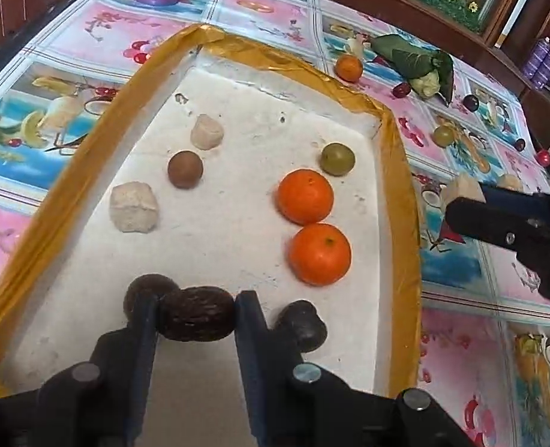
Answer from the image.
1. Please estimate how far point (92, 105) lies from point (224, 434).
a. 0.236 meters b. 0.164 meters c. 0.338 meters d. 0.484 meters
a
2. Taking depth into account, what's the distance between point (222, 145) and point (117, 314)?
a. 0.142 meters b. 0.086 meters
a
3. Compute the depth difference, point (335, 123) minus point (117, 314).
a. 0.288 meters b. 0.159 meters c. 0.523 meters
b
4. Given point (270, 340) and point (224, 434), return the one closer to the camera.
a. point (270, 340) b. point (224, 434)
a
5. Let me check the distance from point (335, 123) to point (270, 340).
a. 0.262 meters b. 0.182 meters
a
